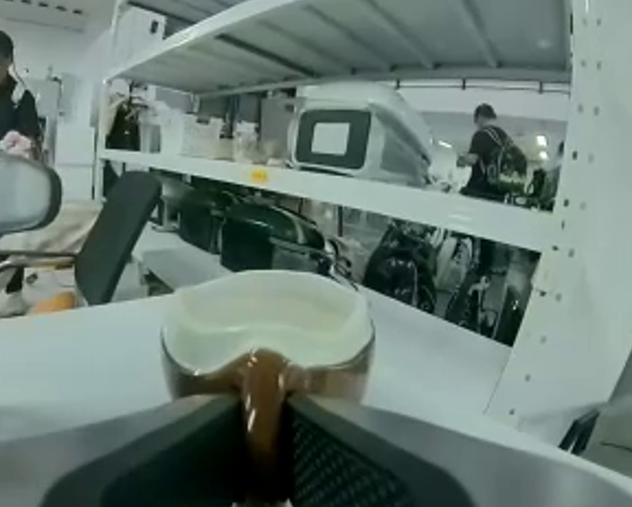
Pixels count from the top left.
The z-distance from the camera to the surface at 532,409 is 42.5 cm.
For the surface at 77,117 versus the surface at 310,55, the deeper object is the surface at 77,117.
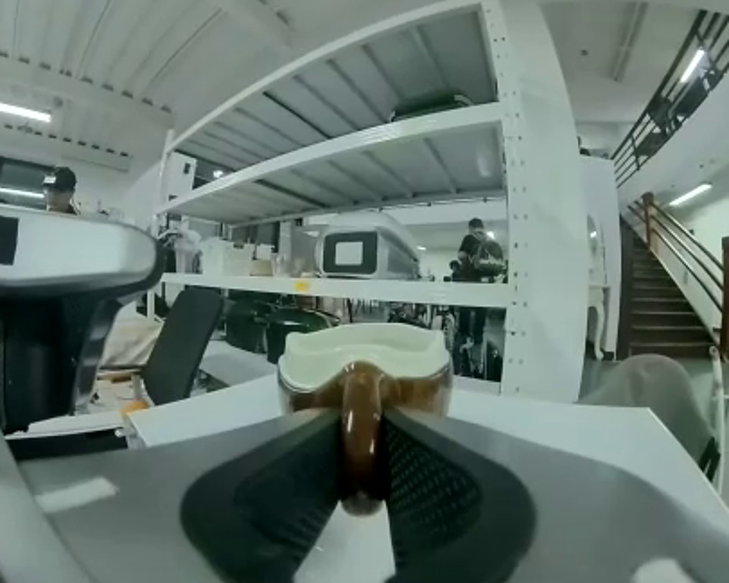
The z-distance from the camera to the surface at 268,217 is 172.8 cm.
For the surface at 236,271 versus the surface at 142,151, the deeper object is the surface at 142,151.
